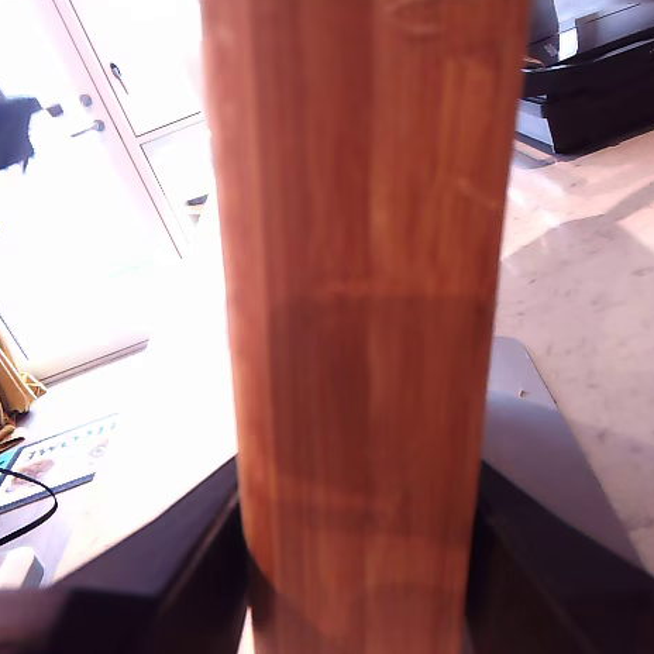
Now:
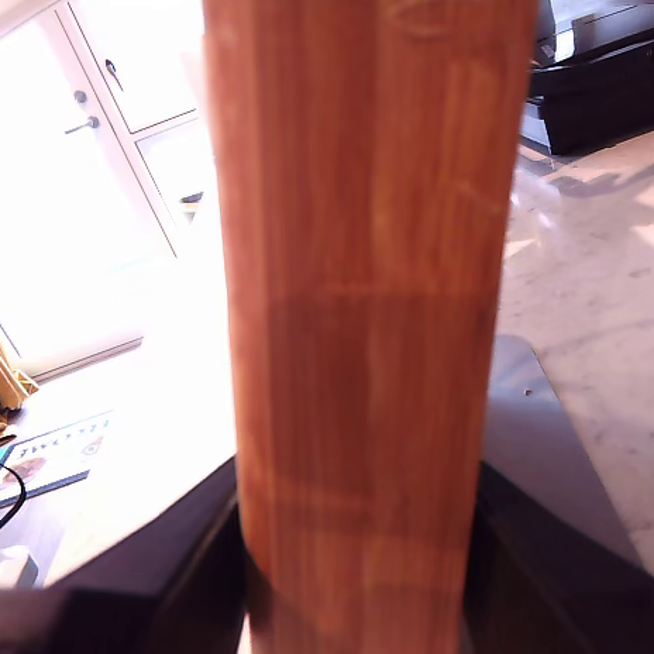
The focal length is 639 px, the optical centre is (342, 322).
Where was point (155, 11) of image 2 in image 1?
[160, 15]
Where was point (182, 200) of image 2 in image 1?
[187, 203]
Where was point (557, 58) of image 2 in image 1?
[560, 57]
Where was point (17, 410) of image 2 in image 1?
[25, 413]
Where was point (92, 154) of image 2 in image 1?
[97, 157]
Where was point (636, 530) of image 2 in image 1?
[638, 528]
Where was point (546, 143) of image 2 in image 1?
[549, 141]
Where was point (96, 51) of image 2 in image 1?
[101, 55]
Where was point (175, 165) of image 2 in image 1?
[180, 168]
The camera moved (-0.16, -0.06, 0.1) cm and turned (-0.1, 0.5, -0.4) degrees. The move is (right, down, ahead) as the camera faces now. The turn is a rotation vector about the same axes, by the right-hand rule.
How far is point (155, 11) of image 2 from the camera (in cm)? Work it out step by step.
Match in image 1: (160, 15)
Lens distortion: small
Corrected for the turn = (160, 15) rotated by (0.1, -0.5, 0.4) degrees = (156, 12)
Shift in x = 156 - 155 = 1 px, too small to triangulate
Estimated depth: about 254.6 cm
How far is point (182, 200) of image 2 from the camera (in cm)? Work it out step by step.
Match in image 1: (187, 203)
Lens distortion: small
Corrected for the turn = (187, 203) rotated by (0.1, -0.5, 0.4) degrees = (182, 200)
Shift in x = 182 - 182 = 0 px, too small to triangulate
Estimated depth: about 289.4 cm
